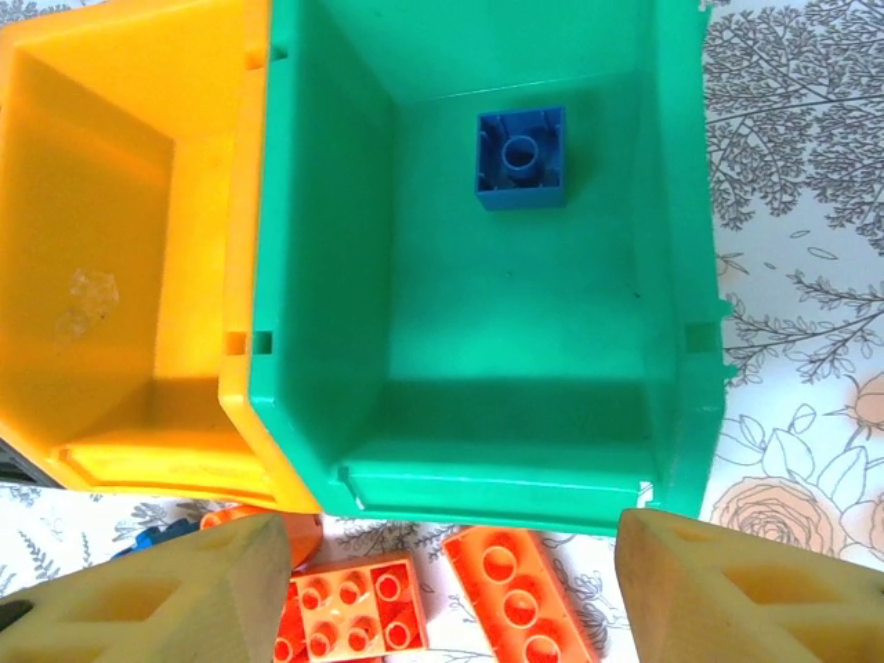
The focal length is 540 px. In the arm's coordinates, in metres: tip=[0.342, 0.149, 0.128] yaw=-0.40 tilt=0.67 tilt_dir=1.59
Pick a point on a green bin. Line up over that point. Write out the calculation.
Green bin: pixel (485, 359)
Spot straight below the gripper: (523, 488)
Error right in the picture ~ -0.021 m
Error up in the picture ~ 0.043 m
Picture right, in the arm's axes = (cos(yaw), sin(yaw)) = (cos(-0.40), sin(-0.40)) = (0.921, -0.389)
Picture up, in the arm's axes = (-sin(yaw), cos(yaw)) = (0.389, 0.921)
Move = error right * picture right + error up * picture up = -0.021 * (0.921, -0.389) + 0.043 * (0.389, 0.921) = (-0.003, 0.048) m
Goal = tip + move = (0.342, 0.149) + (-0.003, 0.048) = (0.339, 0.197) m
Length of the move = sqrt((-0.003)**2 + 0.048**2) = 0.048 m
Already lined up (within 0.02 m)? 0.048 >= 0.02, so no
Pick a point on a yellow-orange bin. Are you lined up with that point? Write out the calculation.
Yellow-orange bin: pixel (111, 278)
Spot straight below the gripper: (523, 488)
Error right in the picture ~ -0.179 m
Error up in the picture ~ 0.083 m
Picture right, in the arm's axes = (cos(yaw), sin(yaw)) = (cos(-0.40), sin(-0.40)) = (0.921, -0.389)
Picture up, in the arm's axes = (-sin(yaw), cos(yaw)) = (0.389, 0.921)
Move = error right * picture right + error up * picture up = -0.179 * (0.921, -0.389) + 0.083 * (0.389, 0.921) = (-0.133, 0.146) m
Goal = tip + move = (0.342, 0.149) + (-0.133, 0.146) = (0.209, 0.295) m
Length of the move = sqrt((-0.133)**2 + 0.146**2) = 0.197 m
Lined up (within 0.02 m)? 0.197 >= 0.02, so no
